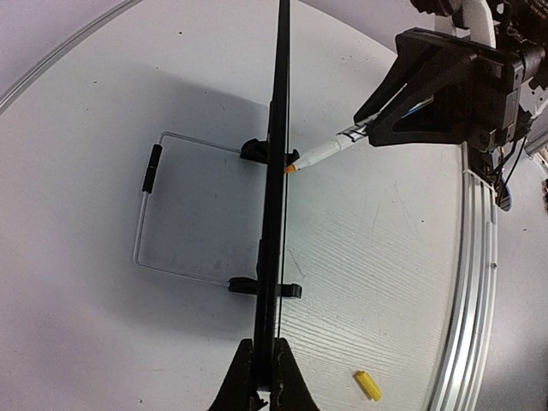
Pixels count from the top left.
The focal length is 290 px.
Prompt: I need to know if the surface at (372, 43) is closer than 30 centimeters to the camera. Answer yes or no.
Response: No

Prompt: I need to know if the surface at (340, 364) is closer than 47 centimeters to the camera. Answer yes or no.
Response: Yes

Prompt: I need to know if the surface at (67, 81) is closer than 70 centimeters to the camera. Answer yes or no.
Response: Yes

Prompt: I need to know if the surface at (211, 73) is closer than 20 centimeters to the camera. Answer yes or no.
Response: No

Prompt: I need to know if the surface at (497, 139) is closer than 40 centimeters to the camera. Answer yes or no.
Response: Yes

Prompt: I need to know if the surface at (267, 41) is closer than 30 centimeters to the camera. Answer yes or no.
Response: No

